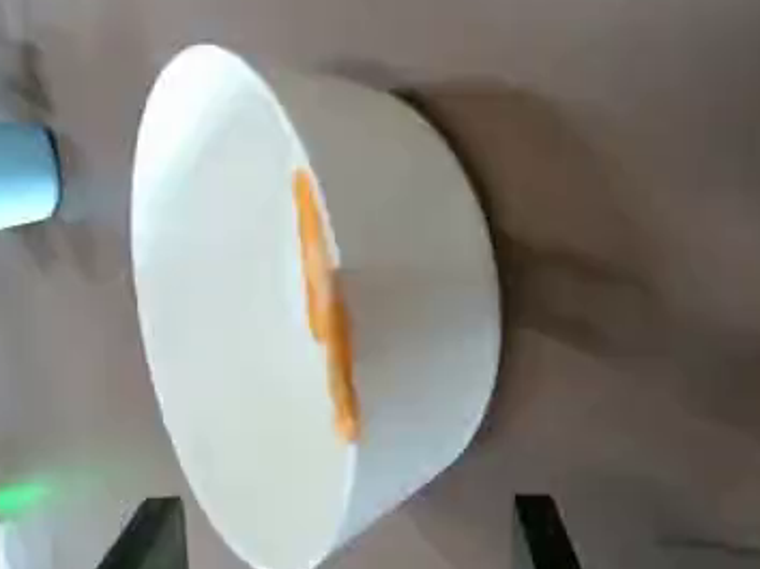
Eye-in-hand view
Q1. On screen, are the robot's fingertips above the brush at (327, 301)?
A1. no

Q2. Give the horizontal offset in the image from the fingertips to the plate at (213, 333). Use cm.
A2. 4.3cm to the left

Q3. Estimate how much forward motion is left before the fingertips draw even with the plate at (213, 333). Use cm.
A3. 8.0cm

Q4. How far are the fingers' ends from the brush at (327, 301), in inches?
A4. 1.8in

